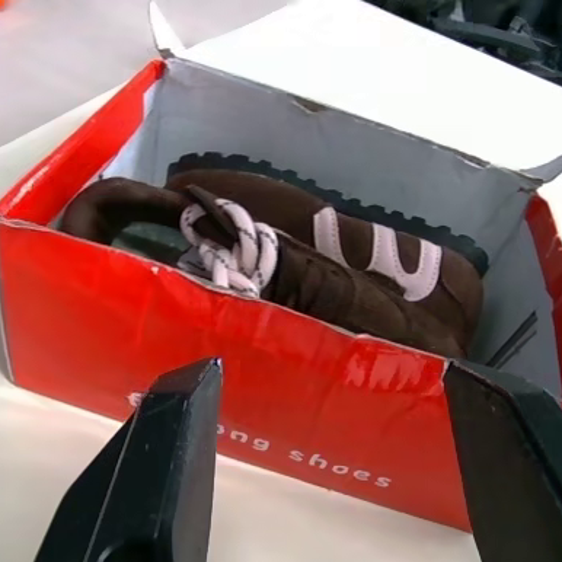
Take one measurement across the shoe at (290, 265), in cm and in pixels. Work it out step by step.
Real size ≈ 14.0 cm
Edge pixels: (82, 192), (432, 315)
Size in pixels = √((432 − 82)² + (315 − 192)²) = 371 px
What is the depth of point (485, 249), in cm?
28.3
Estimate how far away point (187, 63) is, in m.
0.25
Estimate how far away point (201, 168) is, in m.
0.26
